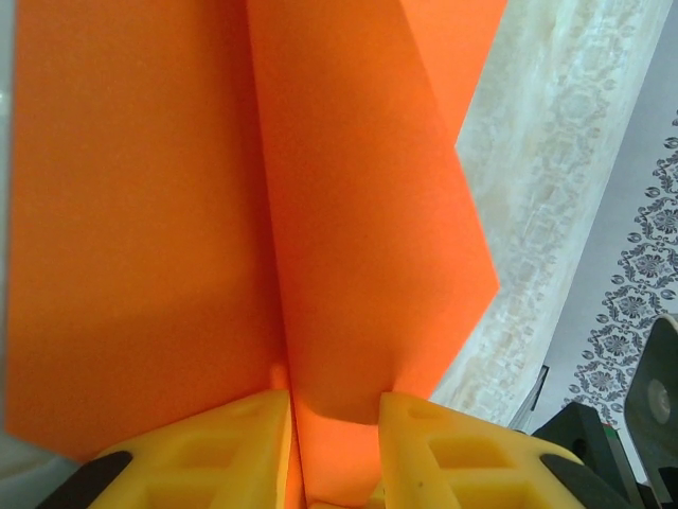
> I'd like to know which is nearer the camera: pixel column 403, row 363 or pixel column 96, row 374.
pixel column 96, row 374
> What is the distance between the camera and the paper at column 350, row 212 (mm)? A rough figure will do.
81 millimeters
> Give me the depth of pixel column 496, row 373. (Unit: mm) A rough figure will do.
315 millimeters
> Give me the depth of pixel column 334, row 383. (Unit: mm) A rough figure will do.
95 millimeters
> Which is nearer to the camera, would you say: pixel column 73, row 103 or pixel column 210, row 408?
pixel column 73, row 103
